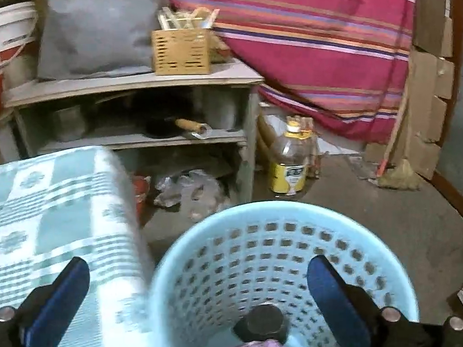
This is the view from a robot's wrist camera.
How much does the bottle at x=290, y=152 measure along its longest side?
[A] 0.302 m
[B] 0.158 m
[C] 0.579 m
Answer: A
